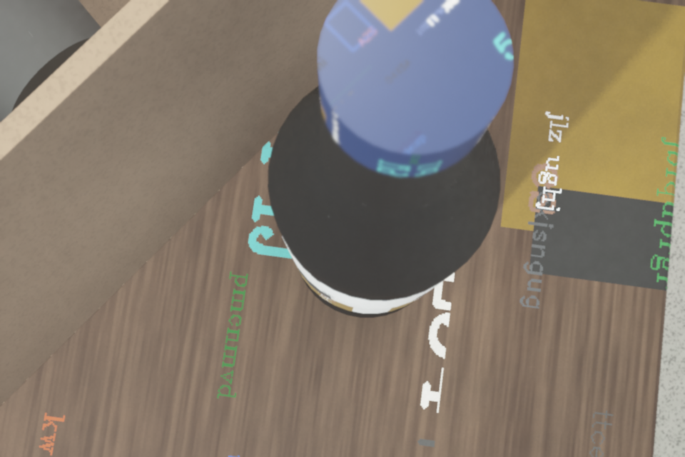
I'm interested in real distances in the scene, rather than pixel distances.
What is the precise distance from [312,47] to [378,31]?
0.601ft

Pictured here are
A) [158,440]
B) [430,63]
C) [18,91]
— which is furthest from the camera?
[158,440]

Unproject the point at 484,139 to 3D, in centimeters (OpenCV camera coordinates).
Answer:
(3.4, -2.1, 21.2)

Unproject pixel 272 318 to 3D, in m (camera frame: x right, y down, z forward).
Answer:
(-0.028, 0.036, 0.359)

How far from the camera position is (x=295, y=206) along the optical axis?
20.9cm

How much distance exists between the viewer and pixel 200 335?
0.358 metres

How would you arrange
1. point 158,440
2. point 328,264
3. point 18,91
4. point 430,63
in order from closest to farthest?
point 430,63, point 328,264, point 18,91, point 158,440

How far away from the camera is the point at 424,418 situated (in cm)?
35.3

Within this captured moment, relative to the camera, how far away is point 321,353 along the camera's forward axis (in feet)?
1.171

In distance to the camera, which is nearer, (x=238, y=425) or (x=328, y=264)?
(x=328, y=264)

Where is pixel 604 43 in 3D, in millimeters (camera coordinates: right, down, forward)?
(112, -79, 376)

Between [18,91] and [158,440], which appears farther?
[158,440]

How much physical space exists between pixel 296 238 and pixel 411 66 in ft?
0.295

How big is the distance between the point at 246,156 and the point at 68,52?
0.081 m

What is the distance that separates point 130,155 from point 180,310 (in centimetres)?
11.9

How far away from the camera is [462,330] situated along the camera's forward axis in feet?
1.176

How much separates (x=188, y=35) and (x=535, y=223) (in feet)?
0.629

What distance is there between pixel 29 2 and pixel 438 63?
8.77 inches

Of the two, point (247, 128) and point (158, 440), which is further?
point (158, 440)

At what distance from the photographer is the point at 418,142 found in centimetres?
13.3

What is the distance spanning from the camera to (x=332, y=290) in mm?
248

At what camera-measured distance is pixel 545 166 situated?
1.208 ft

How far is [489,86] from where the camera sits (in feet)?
0.439
